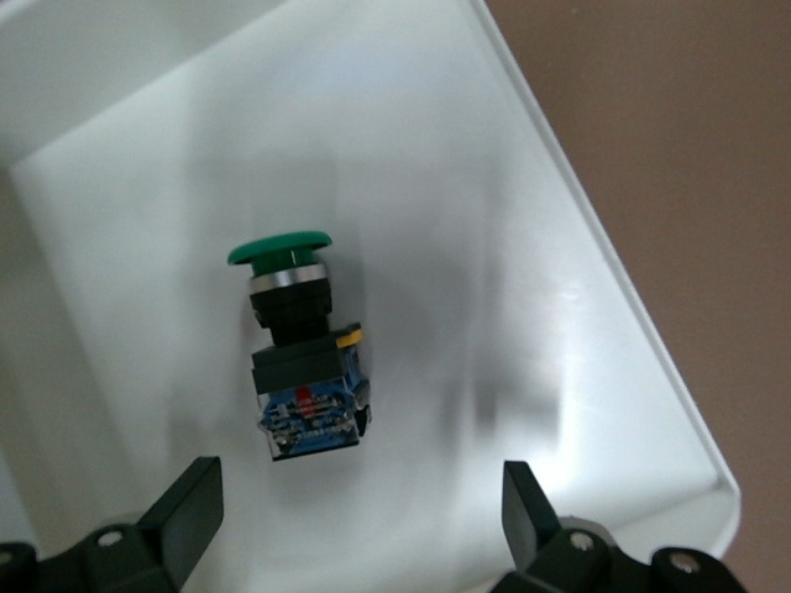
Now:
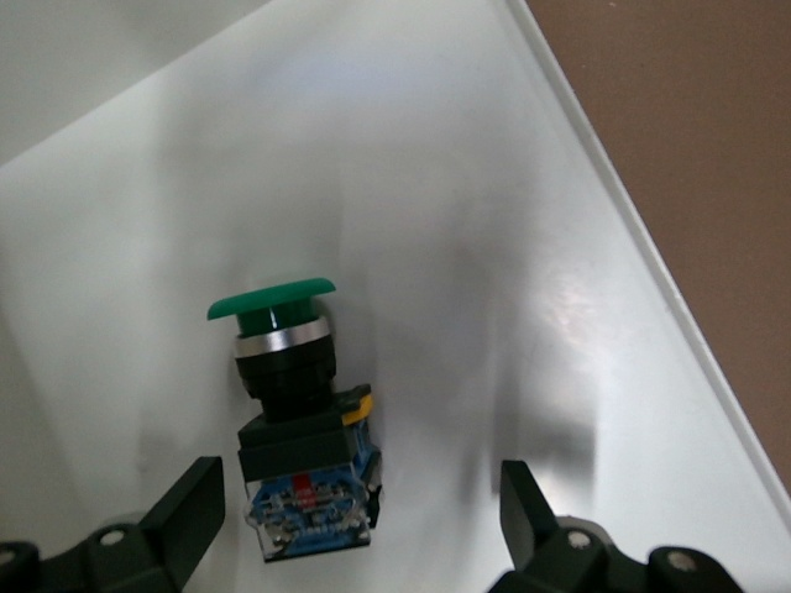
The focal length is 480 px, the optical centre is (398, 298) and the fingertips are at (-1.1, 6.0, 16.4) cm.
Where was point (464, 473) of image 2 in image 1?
[444, 405]
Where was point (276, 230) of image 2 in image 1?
[282, 197]
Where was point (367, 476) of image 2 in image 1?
[357, 393]
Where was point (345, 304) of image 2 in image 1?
[340, 260]
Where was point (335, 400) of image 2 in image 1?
[331, 331]
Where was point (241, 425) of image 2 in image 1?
[253, 351]
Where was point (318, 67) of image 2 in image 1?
[321, 61]
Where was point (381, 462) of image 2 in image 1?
[368, 388]
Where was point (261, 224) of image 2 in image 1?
[269, 191]
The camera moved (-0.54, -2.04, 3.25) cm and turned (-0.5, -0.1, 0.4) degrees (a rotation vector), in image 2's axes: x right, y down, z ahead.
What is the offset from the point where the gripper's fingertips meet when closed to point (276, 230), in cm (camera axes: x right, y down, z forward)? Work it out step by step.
Same point in image 1: (282, 197)
Lens distortion: small
Without the rotation = (282, 197) rotated by (0.5, 0.1, -0.4) degrees = (282, 193)
Parallax in y = 193 − 230 = -37 px
Pixels from centre = 193 − 298 = -105 px
Depth = (focal length × move down − pixels from centre × move ahead) ÷ parallax = (480 × (-2.04) − (-105) × 3.25) ÷ (-37) = (-979.2 − (-341.25)) ÷ (-37) = -637.95 ÷ (-37) = 17.2 cm
Right of the camera = (x − centre x) × depth ÷ focal length = (276 − 398) × 17.2 ÷ 480 = -4.4 cm
Down from the camera = (y − centre y) × depth ÷ focal length = (230 − 298) × 17.2 ÷ 480 = -2.4 cm
From the fingertips = (right, down, depth) − fingertips = (-4.4, -2.4, 17.2) − (-1.1, 6.0, 16.4) = (-3.3, -8.4, 0.8) cm
If I closed now, would that point be between the fingertips? no
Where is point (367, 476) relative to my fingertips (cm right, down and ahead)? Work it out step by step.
Same point in image 1: (357, 393)
Lens distortion: small
Without the rotation = (357, 393) rotated by (0.5, 0.1, -0.4) degrees = (359, 389)
Parallax in y = 389 − 476 = -87 px
Pixels from centre = 389 − 298 = 91 px
Depth = (focal length × move down − pixels from centre × move ahead) ÷ parallax = (480 × (-2.04) − 91 × 3.25) ÷ (-87) = (-979.2 − 295.75) ÷ (-87) = -1274.95 ÷ (-87) = 14.7 cm
Right of the camera = (x − centre x) × depth ÷ focal length = (367 − 398) × 14.7 ÷ 480 = -0.9 cm
Down from the camera = (y − centre y) × depth ÷ focal length = (476 − 298) × 14.7 ÷ 480 = 5.5 cm
From the fingertips = (right, down, depth) − fingertips = (-0.9, 5.5, 14.7) − (-1.1, 6.0, 16.4) = (0.2, -0.5, -1.7) cm
If I closed now, would that point be between the fingertips? yes
